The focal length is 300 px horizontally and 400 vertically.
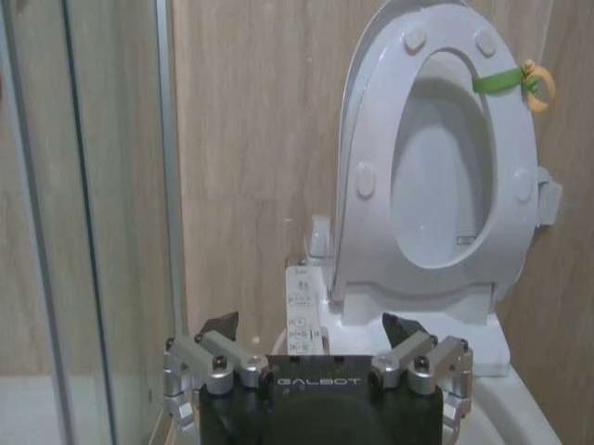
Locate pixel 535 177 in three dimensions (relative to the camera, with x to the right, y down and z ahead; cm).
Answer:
(43.9, -6.7, 55.2)

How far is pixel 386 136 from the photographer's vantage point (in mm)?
538

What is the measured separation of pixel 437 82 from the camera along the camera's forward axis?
597 mm

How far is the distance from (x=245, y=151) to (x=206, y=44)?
0.815ft

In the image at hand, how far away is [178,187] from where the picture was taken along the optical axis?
0.922 metres

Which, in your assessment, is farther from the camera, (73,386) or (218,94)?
(218,94)

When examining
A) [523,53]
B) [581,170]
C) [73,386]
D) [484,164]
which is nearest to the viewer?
[73,386]

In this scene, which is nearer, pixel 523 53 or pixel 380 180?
pixel 380 180

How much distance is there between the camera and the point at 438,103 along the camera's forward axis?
0.620m

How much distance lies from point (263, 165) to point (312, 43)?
30.3cm

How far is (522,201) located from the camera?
1.820ft

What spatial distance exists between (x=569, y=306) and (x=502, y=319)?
247mm

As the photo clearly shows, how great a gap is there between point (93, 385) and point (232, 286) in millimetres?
445

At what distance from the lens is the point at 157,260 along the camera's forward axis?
88.2 cm

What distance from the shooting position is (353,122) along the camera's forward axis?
0.560 m

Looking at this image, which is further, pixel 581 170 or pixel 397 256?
pixel 581 170

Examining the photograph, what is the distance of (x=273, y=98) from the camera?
892mm

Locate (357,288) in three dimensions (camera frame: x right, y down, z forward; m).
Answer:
(0.123, 0.100, 0.636)

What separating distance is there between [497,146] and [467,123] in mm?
86

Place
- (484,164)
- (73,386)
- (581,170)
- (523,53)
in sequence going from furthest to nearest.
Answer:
(523,53) → (581,170) → (484,164) → (73,386)

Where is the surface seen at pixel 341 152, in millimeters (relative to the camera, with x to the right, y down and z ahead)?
(81, -107, 586)

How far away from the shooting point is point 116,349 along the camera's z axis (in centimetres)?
66.6

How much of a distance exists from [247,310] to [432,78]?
28.91 inches
